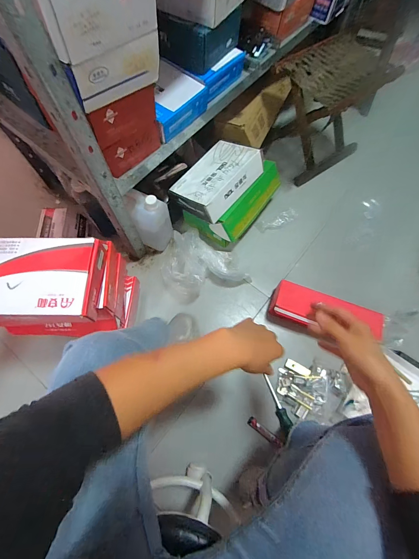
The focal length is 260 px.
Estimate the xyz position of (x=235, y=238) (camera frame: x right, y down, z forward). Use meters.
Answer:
(0.079, -0.126, 0.803)

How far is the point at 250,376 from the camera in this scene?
2.401 feet

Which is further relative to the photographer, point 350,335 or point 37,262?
point 37,262

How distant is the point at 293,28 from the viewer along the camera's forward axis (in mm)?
731

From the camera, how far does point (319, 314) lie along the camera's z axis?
0.381 metres

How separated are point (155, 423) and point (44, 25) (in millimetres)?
818

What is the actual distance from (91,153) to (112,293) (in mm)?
276

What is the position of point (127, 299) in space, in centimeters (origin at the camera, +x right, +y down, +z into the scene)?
(-22.2, 5.3, 70.7)

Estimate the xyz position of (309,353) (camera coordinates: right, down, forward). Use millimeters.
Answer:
(289, 213, 759)

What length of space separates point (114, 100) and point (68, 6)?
0.141m

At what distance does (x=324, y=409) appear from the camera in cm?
68.3

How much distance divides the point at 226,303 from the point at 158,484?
1.525 ft

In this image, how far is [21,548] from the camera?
0.577ft

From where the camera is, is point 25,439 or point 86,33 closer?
point 25,439

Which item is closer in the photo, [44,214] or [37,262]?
[37,262]

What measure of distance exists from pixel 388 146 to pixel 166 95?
90.3cm

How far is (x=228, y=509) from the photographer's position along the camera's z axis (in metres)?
0.551

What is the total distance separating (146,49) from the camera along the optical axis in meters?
0.414

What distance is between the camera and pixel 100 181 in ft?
1.740

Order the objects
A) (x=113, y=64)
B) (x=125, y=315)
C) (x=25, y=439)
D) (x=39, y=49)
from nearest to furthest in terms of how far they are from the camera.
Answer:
(x=25, y=439) < (x=39, y=49) < (x=113, y=64) < (x=125, y=315)

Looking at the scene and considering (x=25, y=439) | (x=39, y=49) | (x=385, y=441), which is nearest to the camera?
(x=25, y=439)

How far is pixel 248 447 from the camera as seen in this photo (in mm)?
675

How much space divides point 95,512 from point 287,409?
536 millimetres
